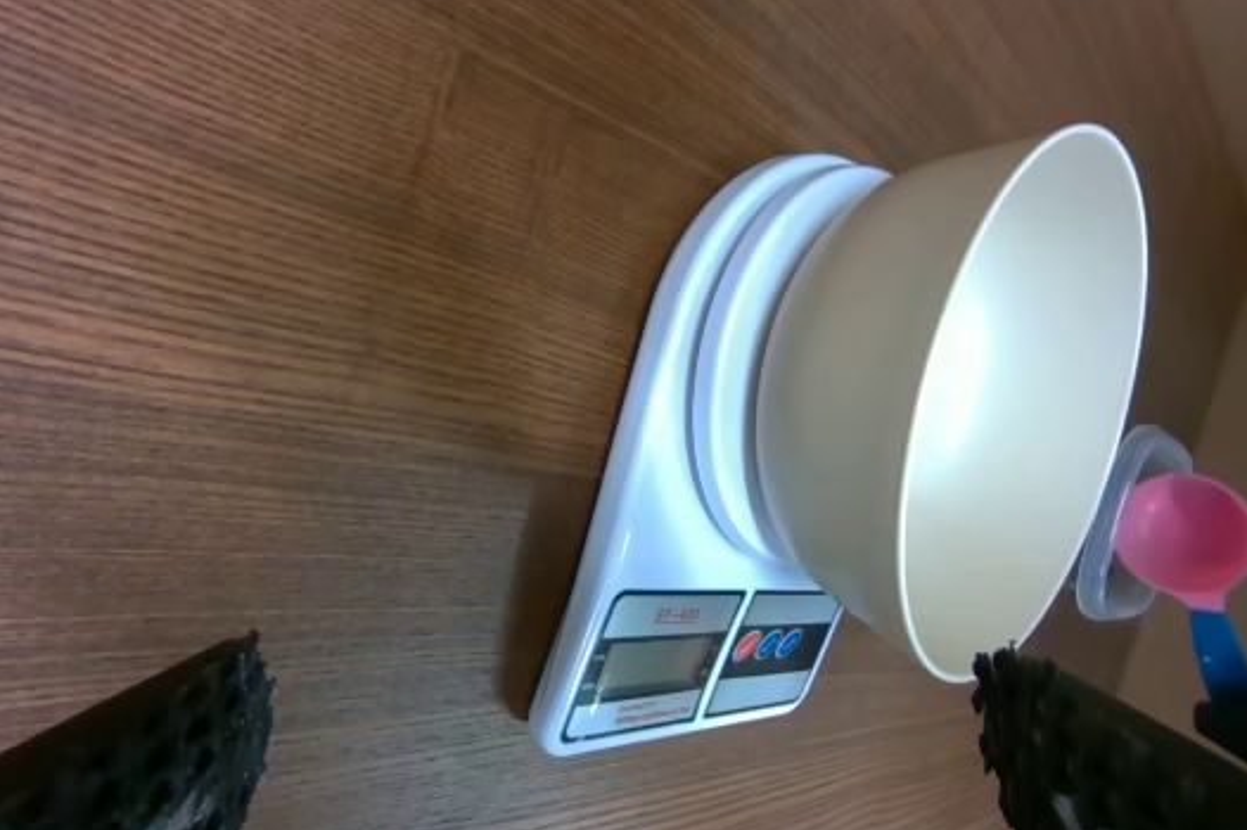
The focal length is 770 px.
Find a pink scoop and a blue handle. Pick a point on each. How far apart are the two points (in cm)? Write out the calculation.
Pink scoop: pixel (1193, 530), depth ≈ 44.9 cm
Blue handle: pixel (1229, 679), depth ≈ 43.4 cm
Offset in the image plane ≈ 8.4 cm
Depth offset = 44.9 - 43.4 = 1.5 cm
Total distance = sqrt(offset in the image plane^2 + depth offset^2) = sqrt(8.4^2 + 1.5^2) = 8.5 cm
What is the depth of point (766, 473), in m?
0.228
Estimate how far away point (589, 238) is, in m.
0.230
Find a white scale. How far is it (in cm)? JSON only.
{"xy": [686, 653], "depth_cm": 27.5}
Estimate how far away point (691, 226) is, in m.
0.244
